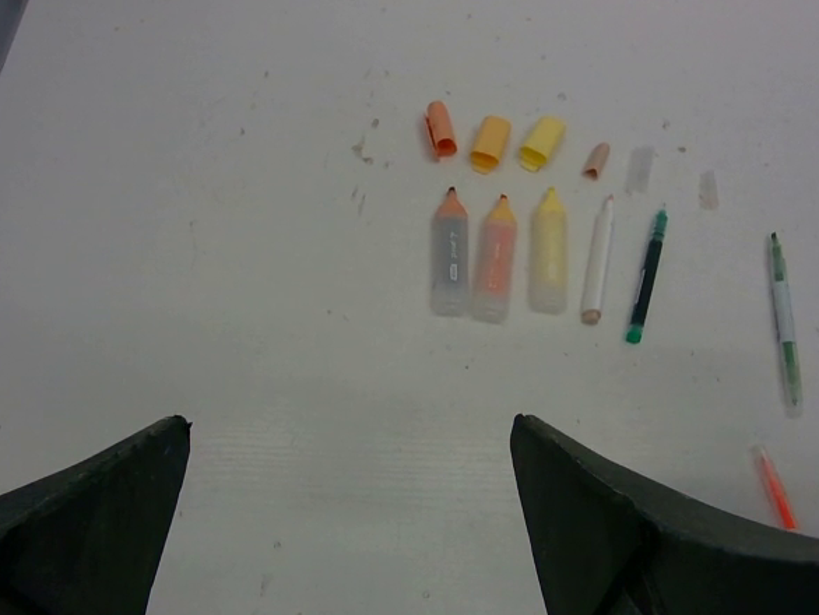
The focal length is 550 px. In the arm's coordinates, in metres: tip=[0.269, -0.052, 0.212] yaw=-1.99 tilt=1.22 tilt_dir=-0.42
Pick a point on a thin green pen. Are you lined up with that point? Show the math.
Thin green pen: at (777, 262)
Going straight down, the gripper lands at: (361, 495)
Offset right in the picture ≈ 0.316 m
Offset up in the picture ≈ 0.173 m
Picture right, in the arm's axes = (cos(yaw), sin(yaw)) = (cos(-1.99), sin(-1.99)) = (-0.407, -0.913)
Picture up, in the arm's axes = (-sin(yaw), cos(yaw)) = (0.913, -0.407)
Move = offset right × picture right + offset up × picture up = 0.316 × (-0.407, -0.913) + 0.173 × (0.913, -0.407) = (0.029, -0.359) m
Goal = tip + move = (0.269, -0.052) + (0.029, -0.359) = (0.298, -0.411) m
Distance to move = √(0.029² + (-0.359)²) = 0.360 m
Lined up (within 0.02 m)? 0.360 ≥ 0.02, so no
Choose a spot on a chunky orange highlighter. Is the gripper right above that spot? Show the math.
Chunky orange highlighter: at (492, 288)
Going straight down, the gripper lands at: (361, 495)
Offset right in the picture ≈ 0.089 m
Offset up in the picture ≈ 0.138 m
Picture right, in the arm's axes = (cos(yaw), sin(yaw)) = (cos(-1.99), sin(-1.99)) = (-0.407, -0.913)
Picture up, in the arm's axes = (-sin(yaw), cos(yaw)) = (0.913, -0.407)
Move = offset right × picture right + offset up × picture up = 0.089 × (-0.407, -0.913) + 0.138 × (0.913, -0.407) = (0.090, -0.137) m
Goal = tip + move = (0.269, -0.052) + (0.090, -0.137) = (0.359, -0.189) m
Distance to move = √(0.090² + (-0.137)²) = 0.164 m
Lined up (within 0.02 m)? 0.164 ≥ 0.02, so no
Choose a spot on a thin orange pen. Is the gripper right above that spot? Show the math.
Thin orange pen: at (772, 481)
Going straight down, the gripper lands at: (361, 495)
Offset right in the picture ≈ 0.268 m
Offset up in the picture ≈ 0.009 m
Picture right, in the arm's axes = (cos(yaw), sin(yaw)) = (cos(-1.99), sin(-1.99)) = (-0.407, -0.913)
Picture up, in the arm's axes = (-sin(yaw), cos(yaw)) = (0.913, -0.407)
Move = offset right × picture right + offset up × picture up = 0.268 × (-0.407, -0.913) + 0.009 × (0.913, -0.407) = (-0.101, -0.248) m
Goal = tip + move = (0.269, -0.052) + (-0.101, -0.248) = (0.168, -0.300) m
Distance to move = √((-0.101)² + (-0.248)²) = 0.268 m
Lined up (within 0.02 m)? 0.268 ≥ 0.02, so no
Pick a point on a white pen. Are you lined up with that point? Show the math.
White pen: at (604, 227)
Going straight down, the gripper lands at: (361, 495)
Offset right in the picture ≈ 0.179 m
Offset up in the picture ≈ 0.195 m
Picture right, in the arm's axes = (cos(yaw), sin(yaw)) = (cos(-1.99), sin(-1.99)) = (-0.407, -0.913)
Picture up, in the arm's axes = (-sin(yaw), cos(yaw)) = (0.913, -0.407)
Move = offset right × picture right + offset up × picture up = 0.179 × (-0.407, -0.913) + 0.195 × (0.913, -0.407) = (0.105, -0.243) m
Goal = tip + move = (0.269, -0.052) + (0.105, -0.243) = (0.374, -0.295) m
Distance to move = √(0.105² + (-0.243)²) = 0.265 m
Lined up (within 0.02 m)? 0.265 ≥ 0.02, so no
